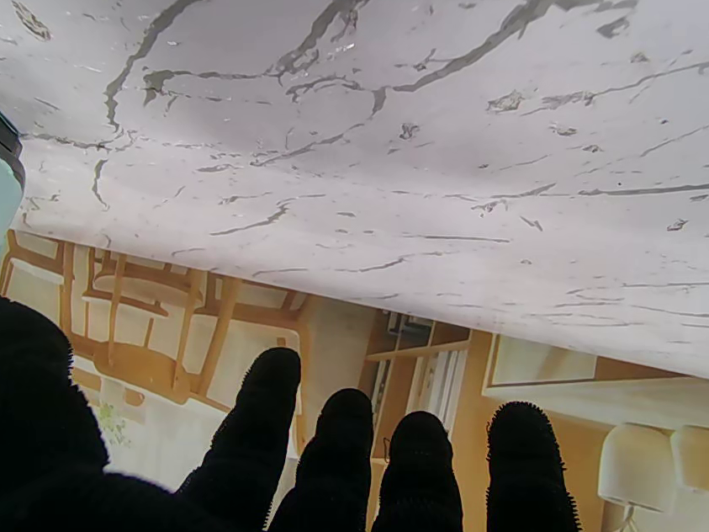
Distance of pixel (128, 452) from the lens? 0.616 meters.
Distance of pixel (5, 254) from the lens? 0.713 meters.
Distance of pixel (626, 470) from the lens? 0.455 meters.
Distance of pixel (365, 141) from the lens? 0.151 meters.
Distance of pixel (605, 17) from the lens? 0.088 meters.
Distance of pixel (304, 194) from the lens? 0.211 meters.
